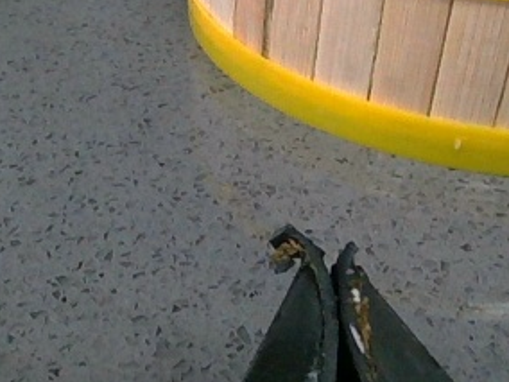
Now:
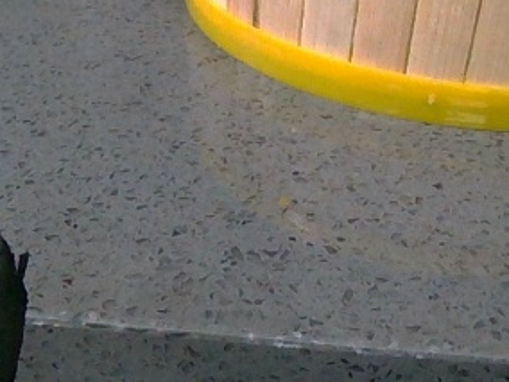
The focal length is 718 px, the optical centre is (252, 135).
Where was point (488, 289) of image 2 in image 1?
out of view
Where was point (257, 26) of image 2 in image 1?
[266, 56]
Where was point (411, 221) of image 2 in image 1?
[436, 292]
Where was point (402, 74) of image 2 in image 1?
[425, 116]
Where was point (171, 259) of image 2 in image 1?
[170, 342]
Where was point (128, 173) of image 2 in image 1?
[124, 231]
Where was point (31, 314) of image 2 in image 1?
out of view
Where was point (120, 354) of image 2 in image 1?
out of view
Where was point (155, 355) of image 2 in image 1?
out of view
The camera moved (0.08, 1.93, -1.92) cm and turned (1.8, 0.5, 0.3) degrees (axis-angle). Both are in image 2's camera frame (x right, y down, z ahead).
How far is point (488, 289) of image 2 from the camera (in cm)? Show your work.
In image 1: out of view, so can't triangulate
Depth by eye ≈ 16.3 cm
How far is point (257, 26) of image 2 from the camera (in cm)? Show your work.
In image 1: (266, 56)
Lens distortion: small
With the camera's turn undone = (266, 56) rotated by (-1.8, -0.5, -0.3) degrees = (259, 79)
Parallax in y = 79 − 26 = 53 px
Pixels from centre = 79 − 135 = -56 px
Depth = (focal length × move down − pixels from centre × move ahead) / parallax = (718 × 1.93 − (-56) × (-1.92)) / 53 = (1385.74 − 107.52) / 53 = 1278.22 / 53 = 24.1 cm
